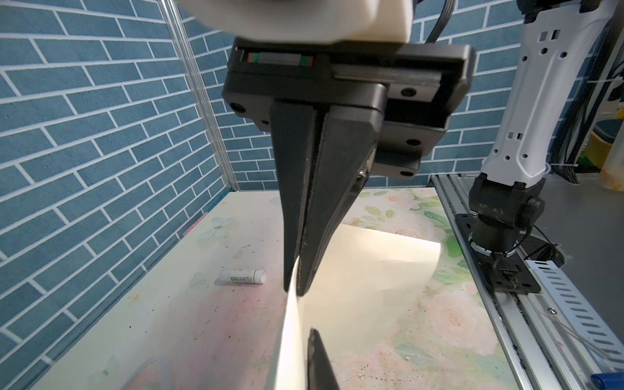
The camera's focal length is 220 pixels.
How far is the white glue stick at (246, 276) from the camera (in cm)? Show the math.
Physical size ≈ 10.3 cm
Edge pixels: (219, 276), (265, 276)
Size in pixels = 265 − 219 = 46 px
Depth = focal length × physical size ÷ size in pixels = 220 × 10.3 ÷ 46 = 49.3 cm
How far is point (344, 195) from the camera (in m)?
0.091
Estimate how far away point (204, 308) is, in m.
0.436
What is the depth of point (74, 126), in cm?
43.8
